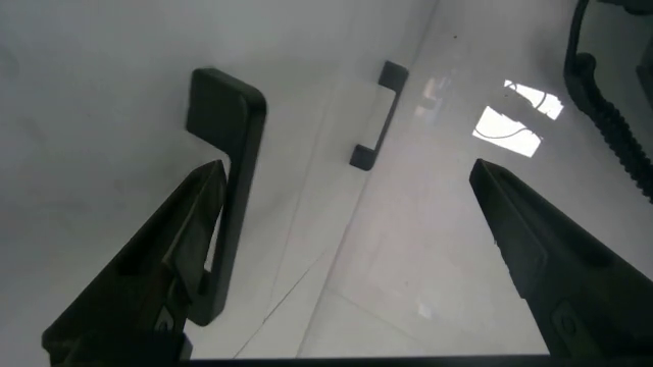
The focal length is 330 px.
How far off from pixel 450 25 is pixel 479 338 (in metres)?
0.51

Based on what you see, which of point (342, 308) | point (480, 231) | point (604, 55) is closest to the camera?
point (604, 55)

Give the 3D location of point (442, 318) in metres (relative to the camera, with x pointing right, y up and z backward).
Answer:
(0.211, -0.230, -0.588)

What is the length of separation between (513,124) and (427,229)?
20.5 centimetres

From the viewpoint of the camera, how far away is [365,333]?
0.67 meters

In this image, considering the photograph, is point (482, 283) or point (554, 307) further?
point (482, 283)

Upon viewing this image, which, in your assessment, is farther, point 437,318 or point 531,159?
point 437,318

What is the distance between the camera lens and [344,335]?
0.69 meters

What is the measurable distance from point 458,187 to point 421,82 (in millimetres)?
168

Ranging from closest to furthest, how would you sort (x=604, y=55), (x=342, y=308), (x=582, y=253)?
(x=582, y=253) → (x=604, y=55) → (x=342, y=308)

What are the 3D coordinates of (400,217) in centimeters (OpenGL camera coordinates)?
(12.9, -4.8, -56.3)

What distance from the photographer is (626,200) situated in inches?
16.65

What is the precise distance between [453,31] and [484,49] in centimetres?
4.8

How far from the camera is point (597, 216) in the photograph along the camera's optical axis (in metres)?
0.44

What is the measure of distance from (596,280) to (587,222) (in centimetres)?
47.9

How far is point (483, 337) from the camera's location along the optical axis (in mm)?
565

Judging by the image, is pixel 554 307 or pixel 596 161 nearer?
pixel 554 307

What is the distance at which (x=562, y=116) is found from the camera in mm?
427

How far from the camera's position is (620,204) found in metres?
0.43

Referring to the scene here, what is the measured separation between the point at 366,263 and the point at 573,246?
544 millimetres

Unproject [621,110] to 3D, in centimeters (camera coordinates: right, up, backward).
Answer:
(36.5, 9.7, -39.8)

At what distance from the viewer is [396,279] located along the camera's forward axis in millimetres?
604

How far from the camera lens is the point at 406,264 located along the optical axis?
1.921ft
